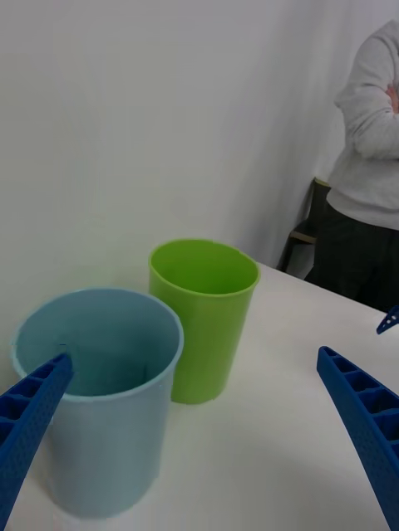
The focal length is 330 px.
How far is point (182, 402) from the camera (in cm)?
52.8
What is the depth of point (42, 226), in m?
0.427
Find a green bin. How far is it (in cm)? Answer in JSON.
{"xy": [203, 310], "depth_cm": 42.5}
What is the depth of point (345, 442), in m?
0.496
